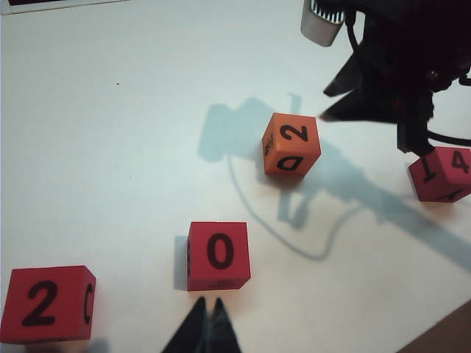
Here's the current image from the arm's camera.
Looking at the red block @ (218, 265), how wide is it?
=> approximately 5.2 cm
Who's closer to the camera, the red block @ (218, 265) or the orange block @ (290, 140)?
=> the red block
